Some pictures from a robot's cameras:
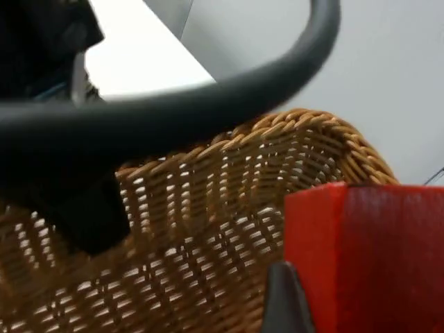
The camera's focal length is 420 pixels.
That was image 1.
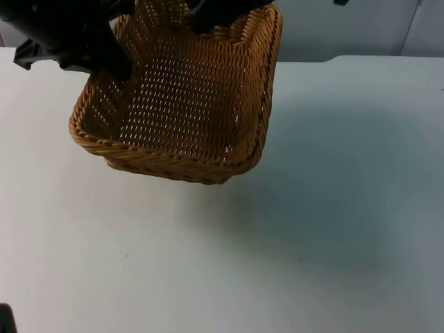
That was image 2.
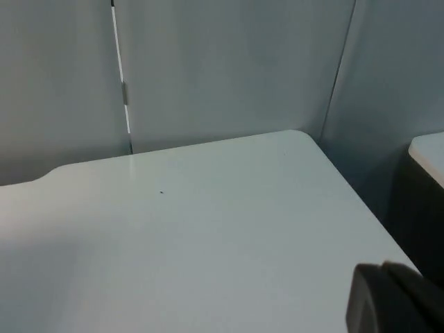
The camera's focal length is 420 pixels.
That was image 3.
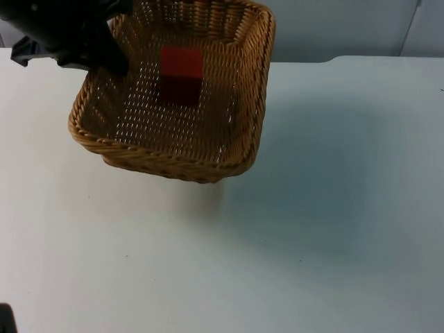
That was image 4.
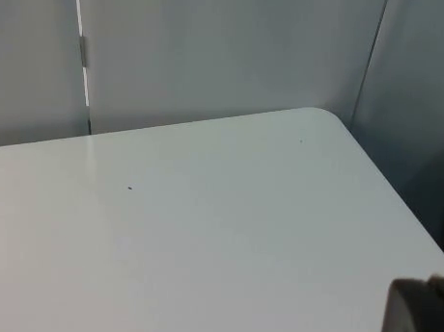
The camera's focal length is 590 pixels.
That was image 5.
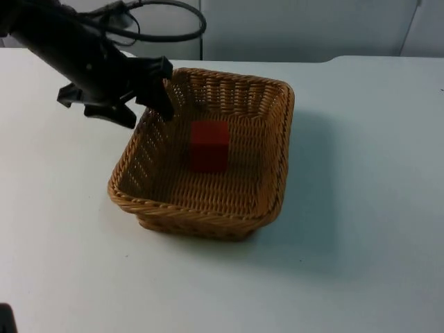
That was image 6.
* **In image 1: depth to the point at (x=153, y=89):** 19.8 in
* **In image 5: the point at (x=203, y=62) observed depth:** 31.0 in
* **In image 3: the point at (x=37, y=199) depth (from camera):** 27.3 in
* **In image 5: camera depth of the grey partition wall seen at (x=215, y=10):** 29.1 in
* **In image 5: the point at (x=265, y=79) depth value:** 32.8 in
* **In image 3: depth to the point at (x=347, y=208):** 27.5 in
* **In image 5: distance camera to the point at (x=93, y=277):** 24.1 in
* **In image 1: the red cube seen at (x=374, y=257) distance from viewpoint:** 3.2 in
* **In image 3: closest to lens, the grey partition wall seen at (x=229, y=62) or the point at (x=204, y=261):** the point at (x=204, y=261)
